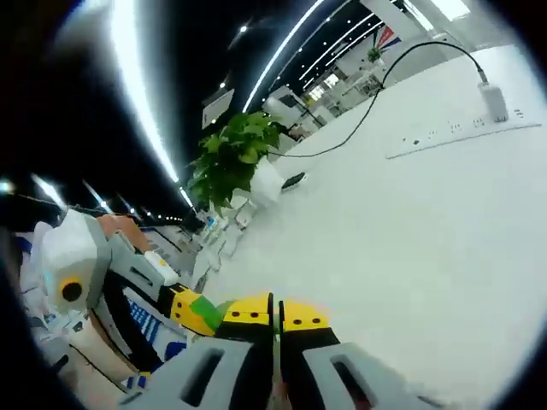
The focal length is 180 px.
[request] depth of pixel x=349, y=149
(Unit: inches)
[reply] 16.9 inches
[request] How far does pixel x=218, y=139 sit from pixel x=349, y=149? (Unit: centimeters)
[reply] 36.0 centimeters
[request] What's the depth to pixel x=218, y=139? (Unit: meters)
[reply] 0.460 meters
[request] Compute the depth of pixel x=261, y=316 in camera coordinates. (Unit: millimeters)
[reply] 79 millimeters
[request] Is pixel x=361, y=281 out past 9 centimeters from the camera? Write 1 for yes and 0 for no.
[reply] 1
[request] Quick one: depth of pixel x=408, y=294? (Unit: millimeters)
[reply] 109 millimeters
